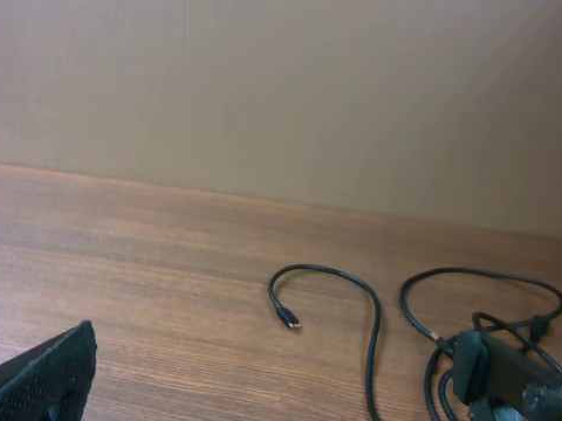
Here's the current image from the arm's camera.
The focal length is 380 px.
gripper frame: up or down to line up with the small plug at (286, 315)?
down
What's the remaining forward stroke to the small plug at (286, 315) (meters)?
0.229 m
